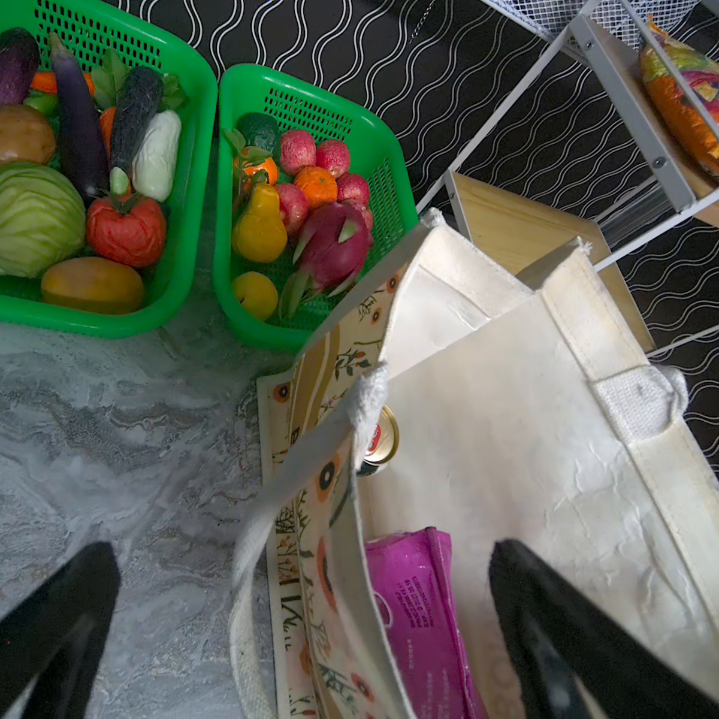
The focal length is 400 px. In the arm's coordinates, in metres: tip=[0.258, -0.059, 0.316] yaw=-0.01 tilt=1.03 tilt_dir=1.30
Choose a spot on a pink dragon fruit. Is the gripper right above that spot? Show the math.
Pink dragon fruit: pixel (334, 240)
Where the gripper would land: (158, 579)
Error right in the picture ~ 0.133 m
Error up in the picture ~ 0.320 m
Picture right, in the arm's axes = (cos(yaw), sin(yaw)) = (cos(-0.01), sin(-0.01)) = (1.000, -0.010)
Picture up, in the arm's axes = (-sin(yaw), cos(yaw)) = (0.010, 1.000)
Move = error right * picture right + error up * picture up = 0.133 * (1.000, -0.010) + 0.320 * (0.010, 1.000) = (0.136, 0.319) m
Goal = tip + move = (0.258, -0.059) + (0.136, 0.319) = (0.394, 0.260) m
Length of the move = sqrt(0.136**2 + 0.319**2) = 0.347 m
Lined up (within 0.02 m)? 0.347 >= 0.02, so no
